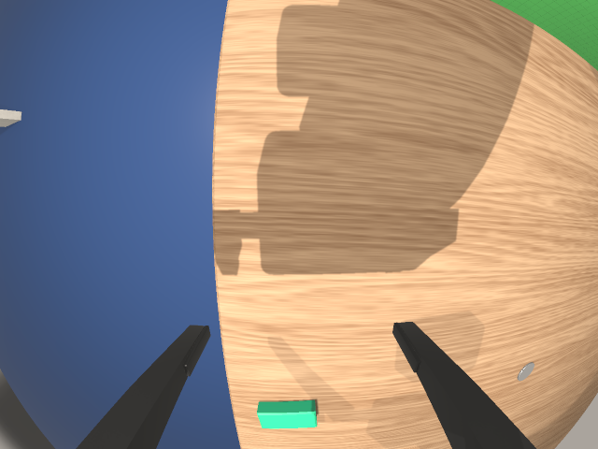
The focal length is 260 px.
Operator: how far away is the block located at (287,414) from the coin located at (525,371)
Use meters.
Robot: about 0.247 m
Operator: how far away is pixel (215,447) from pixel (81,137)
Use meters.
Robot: about 2.252 m
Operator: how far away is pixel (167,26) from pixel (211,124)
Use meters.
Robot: about 0.598 m
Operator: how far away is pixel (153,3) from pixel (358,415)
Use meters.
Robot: about 1.654 m
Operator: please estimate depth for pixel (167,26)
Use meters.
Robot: about 0.889 m
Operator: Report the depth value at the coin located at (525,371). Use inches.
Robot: about 6.7 in
